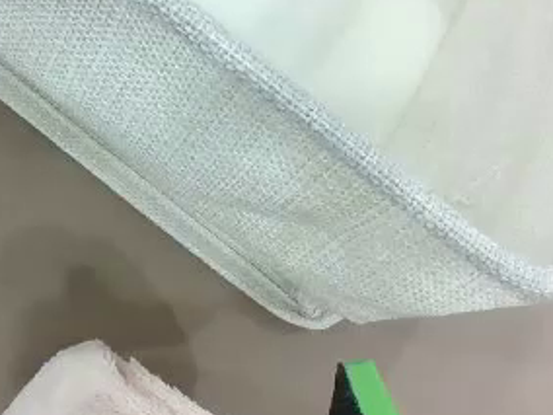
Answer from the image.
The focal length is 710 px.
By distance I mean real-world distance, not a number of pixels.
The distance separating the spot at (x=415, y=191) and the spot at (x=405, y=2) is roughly 171 millimetres.
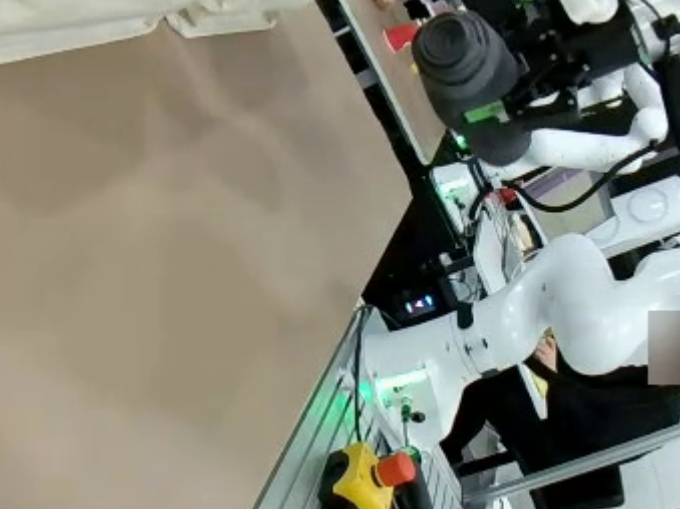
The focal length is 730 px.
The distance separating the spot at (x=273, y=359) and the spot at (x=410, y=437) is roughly 584 millimetres.
